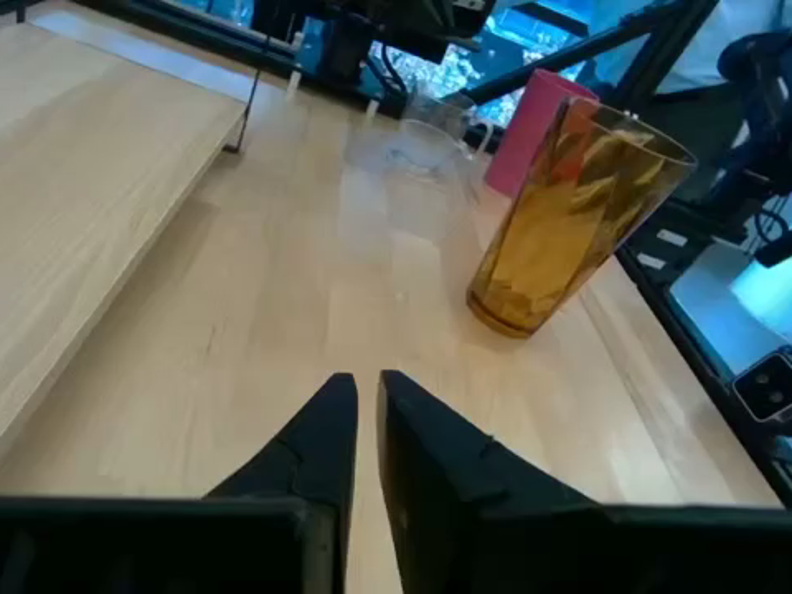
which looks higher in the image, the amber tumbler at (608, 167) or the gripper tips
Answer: The amber tumbler at (608, 167)
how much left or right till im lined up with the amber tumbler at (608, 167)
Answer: Right: 16.3 cm
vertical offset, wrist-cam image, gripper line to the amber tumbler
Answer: Up: 2.3 cm
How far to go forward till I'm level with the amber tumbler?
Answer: ~23.2 cm
